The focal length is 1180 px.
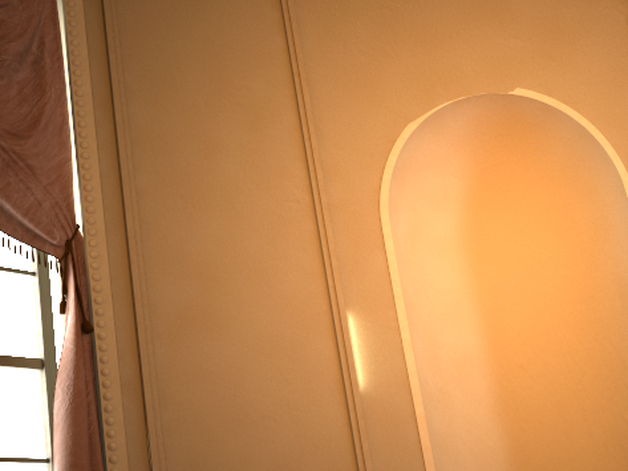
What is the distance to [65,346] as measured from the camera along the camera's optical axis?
3.72 metres

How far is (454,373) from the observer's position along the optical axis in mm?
4442

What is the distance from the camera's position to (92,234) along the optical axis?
3909 mm

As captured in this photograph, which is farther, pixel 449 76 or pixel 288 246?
pixel 449 76

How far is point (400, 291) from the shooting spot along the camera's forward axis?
4.14 m

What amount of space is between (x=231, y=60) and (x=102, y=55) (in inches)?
17.9

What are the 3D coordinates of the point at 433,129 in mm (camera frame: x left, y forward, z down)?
(-460, 4532, -411)

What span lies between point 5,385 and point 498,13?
89.2 inches

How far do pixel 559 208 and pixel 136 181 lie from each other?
5.48 ft

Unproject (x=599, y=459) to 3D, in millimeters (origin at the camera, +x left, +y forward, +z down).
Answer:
(-1068, 4338, 847)

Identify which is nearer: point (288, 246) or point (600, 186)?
point (288, 246)

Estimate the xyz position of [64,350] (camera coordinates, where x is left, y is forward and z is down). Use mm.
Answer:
(742, 3714, 348)

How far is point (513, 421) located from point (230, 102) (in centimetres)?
159

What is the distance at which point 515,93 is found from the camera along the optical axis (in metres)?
4.46

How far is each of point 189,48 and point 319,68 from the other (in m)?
0.48

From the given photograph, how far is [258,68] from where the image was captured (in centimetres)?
439

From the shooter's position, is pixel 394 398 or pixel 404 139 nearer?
pixel 394 398

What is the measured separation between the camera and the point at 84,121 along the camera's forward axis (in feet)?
13.3

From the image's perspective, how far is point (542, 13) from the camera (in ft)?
15.0

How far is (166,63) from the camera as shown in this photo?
169 inches

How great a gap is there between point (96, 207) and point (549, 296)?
1.77 m
